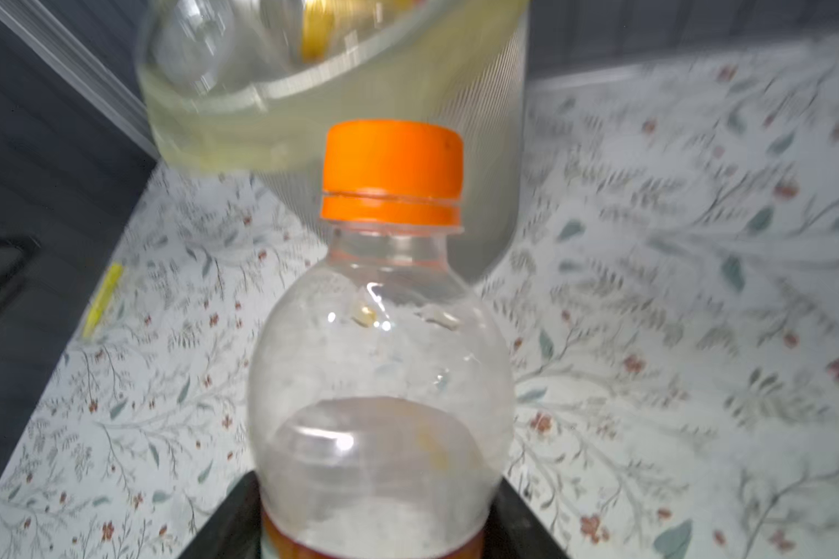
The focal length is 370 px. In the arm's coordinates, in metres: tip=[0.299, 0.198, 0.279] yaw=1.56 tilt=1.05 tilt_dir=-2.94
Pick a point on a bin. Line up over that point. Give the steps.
Bin: pixel (494, 129)
Where the gripper would land: (487, 515)
Offset right in the image ≈ 0.052 m
Offset up in the image ≈ 0.207 m
Image right, in the arm's axes = (cos(yaw), sin(yaw)) = (cos(1.56), sin(1.56)) = (0.011, 1.000)
Image up, in the arm's axes = (-sin(yaw), cos(yaw)) = (-1.000, 0.011)
Move = offset right · image right + offset up · image up = 0.052 · (0.011, 1.000) + 0.207 · (-1.000, 0.011) = (-0.206, 0.054) m
Target = tip + move = (0.299, 0.198) + (-0.206, 0.054) = (0.093, 0.252) m
Distance to move = √((-0.206)² + 0.054²) = 0.213 m
Already lined up (within 0.02 m)? 0.213 ≥ 0.02, so no
